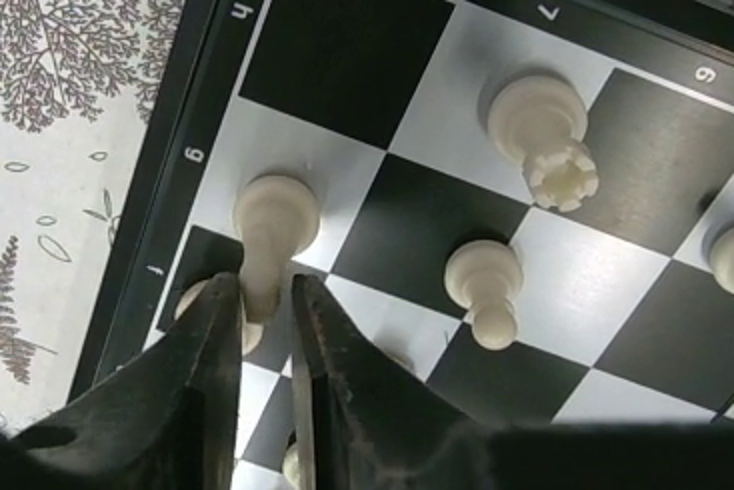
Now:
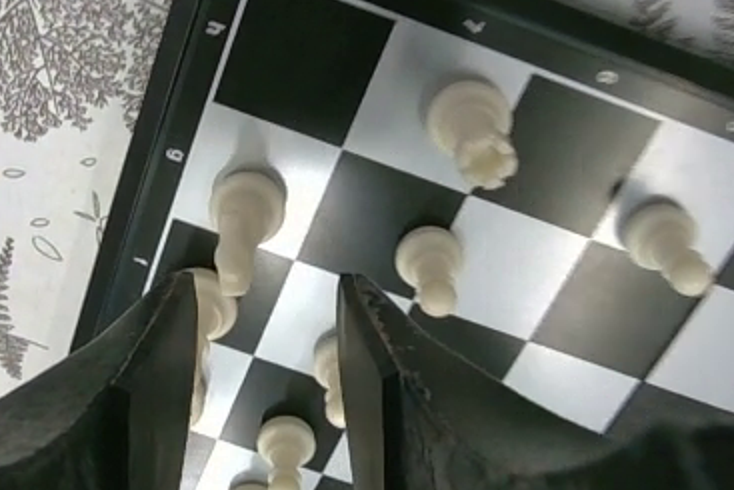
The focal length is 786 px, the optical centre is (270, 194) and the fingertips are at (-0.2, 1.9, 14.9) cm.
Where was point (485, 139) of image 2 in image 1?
[562, 152]
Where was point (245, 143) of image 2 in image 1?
[274, 143]
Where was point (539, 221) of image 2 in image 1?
[611, 236]
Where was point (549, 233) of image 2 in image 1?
[622, 250]
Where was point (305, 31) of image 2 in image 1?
[346, 15]
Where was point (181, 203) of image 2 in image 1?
[200, 208]
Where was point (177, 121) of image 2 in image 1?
[196, 116]
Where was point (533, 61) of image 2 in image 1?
[615, 54]
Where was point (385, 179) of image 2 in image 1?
[434, 185]
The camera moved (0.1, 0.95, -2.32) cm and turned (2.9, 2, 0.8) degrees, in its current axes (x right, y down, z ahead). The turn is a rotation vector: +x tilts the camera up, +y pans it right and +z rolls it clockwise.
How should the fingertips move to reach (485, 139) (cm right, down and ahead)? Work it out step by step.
Match in image 1: (562, 152)
Lens distortion: small
Without the rotation = (562, 152) rotated by (-2.9, -2, -0.8) degrees = (530, 188)
Shift in y = 188 − 139 = 49 px
Pixels from centre = 188 − 194 = -6 px
Depth = (focal length × move down − pixels from centre × move ahead) ÷ shift = (786 × 0.95 − (-6) × (-2.32)) ÷ 49 = (746.7 − 13.92) ÷ 49 = 732.78 ÷ 49 = 15.0 cm
Right of the camera = (x − centre x) × depth ÷ focal length = (485 − 270) × 15.0 ÷ 786 = 4.1 cm
Down from the camera = (y − centre y) × depth ÷ focal length = (139 − 194) × 15.0 ÷ 786 = -1.0 cm
Offset = (right, down, depth) − fingertips = (4.1, -1.0, 15.0) − (-0.2, 1.9, 14.9) = (4.3, -2.9, 0.1) cm
Between the fingers? no
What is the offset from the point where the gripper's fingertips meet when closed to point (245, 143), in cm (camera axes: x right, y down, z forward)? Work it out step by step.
Match in image 1: (274, 143)
Lens distortion: small
Without the rotation = (274, 143) rotated by (-2.9, -2, -0.8) degrees = (246, 183)
Shift in y = 183 − 143 = 40 px
Pixels from centre = 183 − 194 = -11 px
Depth = (focal length × move down − pixels from centre × move ahead) ÷ shift = (786 × 0.95 − (-11) × (-2.32)) ÷ 40 = (746.7 − 25.52) ÷ 40 = 721.18 ÷ 40 = 18.0 cm
Right of the camera = (x − centre x) × depth ÷ focal length = (245 − 270) × 18.0 ÷ 786 = -0.6 cm
Down from the camera = (y − centre y) × depth ÷ focal length = (143 − 194) × 18.0 ÷ 786 = -1.2 cm
Offset = (right, down, depth) − fingertips = (-0.6, -1.2, 18.0) − (-0.2, 1.9, 14.9) = (-0.4, -3.1, 3.1) cm
Between the fingers? no
